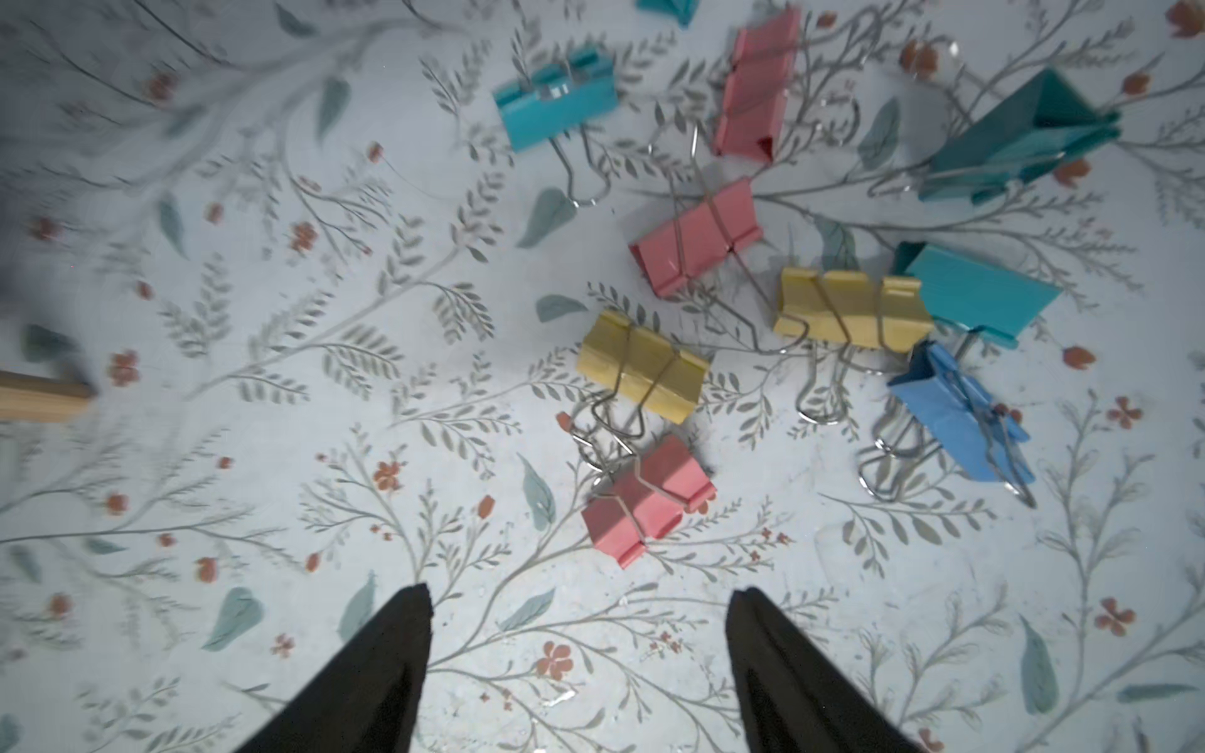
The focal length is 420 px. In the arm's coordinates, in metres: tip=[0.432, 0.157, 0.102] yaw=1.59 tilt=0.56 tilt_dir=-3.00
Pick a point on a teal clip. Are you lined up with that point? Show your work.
Teal clip: pixel (973, 293)
Where the gripper would land: (601, 522)
Error right in the image ≈ 0.146 m
Error up in the image ≈ 0.086 m
Image right, in the arm's axes = (cos(yaw), sin(yaw)) = (cos(1.59), sin(1.59)) = (-0.019, 1.000)
Image up, in the arm's axes = (-sin(yaw), cos(yaw)) = (-1.000, -0.019)
Move = error right × image right + error up × image up = 0.146 × (-0.019, 1.000) + 0.086 × (-1.000, -0.019) = (-0.089, 0.144) m
New position = tip + move = (0.432, 0.157) + (-0.089, 0.144) = (0.343, 0.301) m
Distance to move = √((-0.089)² + 0.144²) = 0.169 m
Lined up (within 0.02 m)? 0.169 ≥ 0.02, so no
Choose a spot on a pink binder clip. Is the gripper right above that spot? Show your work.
Pink binder clip: pixel (663, 487)
Where the gripper would land: (601, 522)
Error right in the image ≈ 0.024 m
Error up in the image ≈ 0.014 m
Image right, in the arm's axes = (cos(yaw), sin(yaw)) = (cos(1.59), sin(1.59)) = (-0.019, 1.000)
Image up, in the arm's axes = (-sin(yaw), cos(yaw)) = (-1.000, -0.019)
Move = error right × image right + error up × image up = 0.024 × (-0.019, 1.000) + 0.014 × (-1.000, -0.019) = (-0.014, 0.024) m
New position = tip + move = (0.432, 0.157) + (-0.014, 0.024) = (0.418, 0.181) m
Distance to move = √((-0.014)² + 0.024²) = 0.028 m
Lined up (within 0.02 m)? 0.028 ≥ 0.02, so no
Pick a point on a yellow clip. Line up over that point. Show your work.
Yellow clip: pixel (675, 393)
Where the gripper would land: (601, 522)
Error right in the image ≈ 0.029 m
Error up in the image ≈ 0.048 m
Image right, in the arm's axes = (cos(yaw), sin(yaw)) = (cos(1.59), sin(1.59)) = (-0.019, 1.000)
Image up, in the arm's axes = (-sin(yaw), cos(yaw)) = (-1.000, -0.019)
Move = error right × image right + error up × image up = 0.029 × (-0.019, 1.000) + 0.048 × (-1.000, -0.019) = (-0.049, 0.028) m
New position = tip + move = (0.432, 0.157) + (-0.049, 0.028) = (0.383, 0.185) m
Distance to move = √((-0.049)² + 0.028²) = 0.056 m
Lined up already (within 0.02 m)? 0.056 ≥ 0.02, so no
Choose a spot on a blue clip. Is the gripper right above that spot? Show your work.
Blue clip: pixel (943, 396)
Where the gripper would land: (601, 522)
Error right in the image ≈ 0.126 m
Error up in the image ≈ 0.049 m
Image right, in the arm's axes = (cos(yaw), sin(yaw)) = (cos(1.59), sin(1.59)) = (-0.019, 1.000)
Image up, in the arm's axes = (-sin(yaw), cos(yaw)) = (-1.000, -0.019)
Move = error right × image right + error up × image up = 0.126 × (-0.019, 1.000) + 0.049 × (-1.000, -0.019) = (-0.051, 0.125) m
New position = tip + move = (0.432, 0.157) + (-0.051, 0.125) = (0.381, 0.282) m
Distance to move = √((-0.051)² + 0.125²) = 0.135 m
Lined up (within 0.02 m)? 0.135 ≥ 0.02, so no
